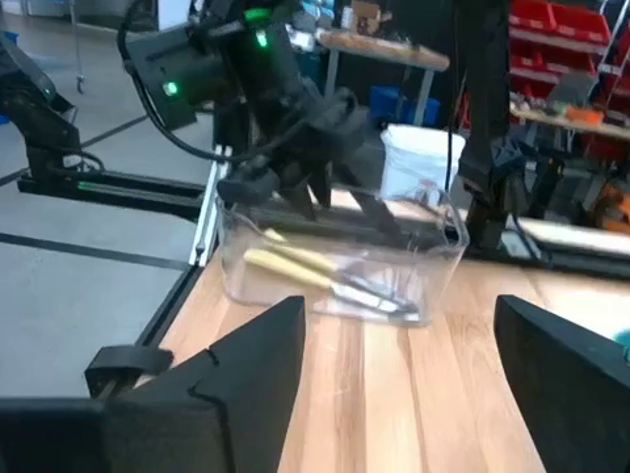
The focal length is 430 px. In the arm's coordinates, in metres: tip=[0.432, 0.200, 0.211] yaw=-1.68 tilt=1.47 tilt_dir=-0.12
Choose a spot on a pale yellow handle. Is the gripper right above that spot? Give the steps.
Pale yellow handle: pixel (264, 258)
Spot straight below the gripper: below the picture
Error right in the picture ≈ -0.091 m
Error up in the picture ≈ 0.294 m
Picture right, in the arm's axes = (cos(yaw), sin(yaw)) = (cos(-1.68), sin(-1.68)) = (-0.109, -0.994)
Picture up, in the arm's axes = (-sin(yaw), cos(yaw)) = (0.994, -0.109)
Move = error right × picture right + error up × picture up = -0.091 × (-0.109, -0.994) + 0.294 × (0.994, -0.109) = (0.302, 0.058) m
Goal = tip + move = (0.432, 0.200) + (0.302, 0.058) = (0.734, 0.258) m
Distance to move = √(0.302² + 0.058²) = 0.308 m
Lined up (within 0.02 m)? 0.308 ≥ 0.02, so no
